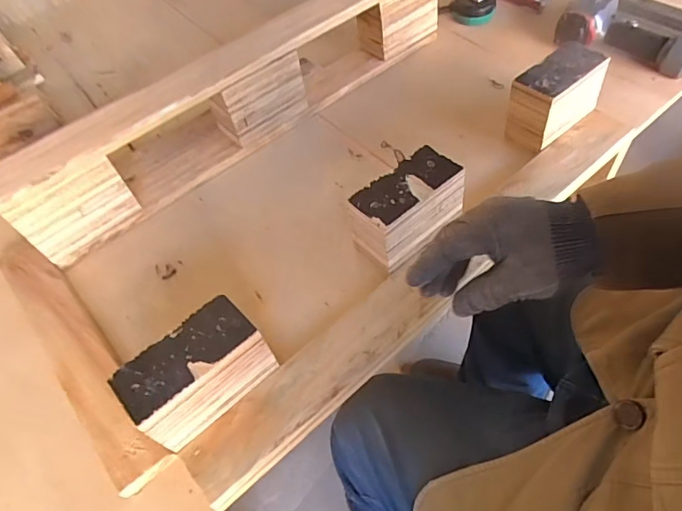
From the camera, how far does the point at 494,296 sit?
0.37 metres

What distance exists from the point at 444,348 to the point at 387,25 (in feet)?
2.18

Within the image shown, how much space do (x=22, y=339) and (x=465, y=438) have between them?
1.589 ft

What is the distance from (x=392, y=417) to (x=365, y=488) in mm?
113

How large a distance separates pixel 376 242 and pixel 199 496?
0.937 feet

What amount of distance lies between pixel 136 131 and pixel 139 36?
43.8cm

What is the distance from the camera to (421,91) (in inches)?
27.94

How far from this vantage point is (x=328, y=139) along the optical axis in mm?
685

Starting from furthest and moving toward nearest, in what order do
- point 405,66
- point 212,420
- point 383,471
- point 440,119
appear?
point 405,66
point 440,119
point 383,471
point 212,420

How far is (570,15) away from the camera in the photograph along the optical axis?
0.70 metres

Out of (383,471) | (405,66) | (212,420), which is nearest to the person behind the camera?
(212,420)

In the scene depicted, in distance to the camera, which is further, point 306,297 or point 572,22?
point 572,22

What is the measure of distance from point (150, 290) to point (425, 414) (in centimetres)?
34.0

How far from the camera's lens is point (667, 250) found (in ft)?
1.11

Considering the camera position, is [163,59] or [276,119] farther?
[163,59]

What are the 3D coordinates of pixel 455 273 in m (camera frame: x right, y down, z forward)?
(0.101, 0.016, 0.417)

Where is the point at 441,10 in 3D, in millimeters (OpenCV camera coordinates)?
(172, -414, 822)

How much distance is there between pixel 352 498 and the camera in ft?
1.92

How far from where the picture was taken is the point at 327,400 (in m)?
0.45

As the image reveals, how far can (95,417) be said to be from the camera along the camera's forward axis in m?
0.46

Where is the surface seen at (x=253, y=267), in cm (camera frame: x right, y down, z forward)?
(-10.2, 1.6, 57.6)

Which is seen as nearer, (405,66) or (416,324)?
(416,324)

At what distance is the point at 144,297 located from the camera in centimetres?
56.2
